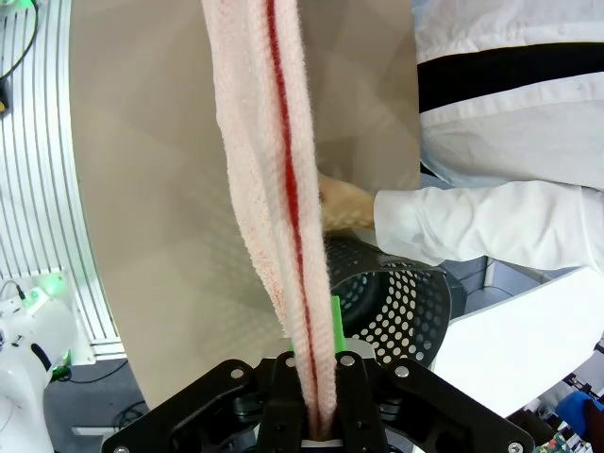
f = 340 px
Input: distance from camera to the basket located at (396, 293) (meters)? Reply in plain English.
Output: I'd say 0.610 metres.
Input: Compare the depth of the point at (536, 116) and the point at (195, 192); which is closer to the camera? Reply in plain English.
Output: That would be the point at (536, 116).
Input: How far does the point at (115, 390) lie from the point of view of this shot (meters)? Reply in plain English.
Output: Roughly 1.530 metres from the viewpoint.
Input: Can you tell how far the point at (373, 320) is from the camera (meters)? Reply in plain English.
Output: Somewhere near 0.633 metres.
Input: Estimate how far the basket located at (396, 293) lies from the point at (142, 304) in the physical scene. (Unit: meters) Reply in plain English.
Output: About 0.458 metres, straight-line.
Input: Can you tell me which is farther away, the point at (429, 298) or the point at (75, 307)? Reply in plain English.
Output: It's the point at (75, 307).
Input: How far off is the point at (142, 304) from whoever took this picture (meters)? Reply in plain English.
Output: It's 0.540 metres away.
